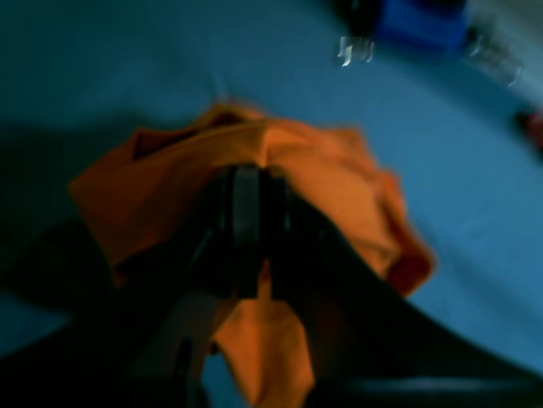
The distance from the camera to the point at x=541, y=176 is 36.3 centimetres.
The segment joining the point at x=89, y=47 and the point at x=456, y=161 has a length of 38.2 centimetres.
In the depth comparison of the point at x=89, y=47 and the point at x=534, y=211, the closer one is the point at x=89, y=47.
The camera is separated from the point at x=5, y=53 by 25.7 centimetres.
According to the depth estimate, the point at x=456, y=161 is 33.7 centimetres from the camera.
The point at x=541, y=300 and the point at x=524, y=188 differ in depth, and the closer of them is the point at x=541, y=300.
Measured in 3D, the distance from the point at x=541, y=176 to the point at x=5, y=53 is 55.7 centimetres.
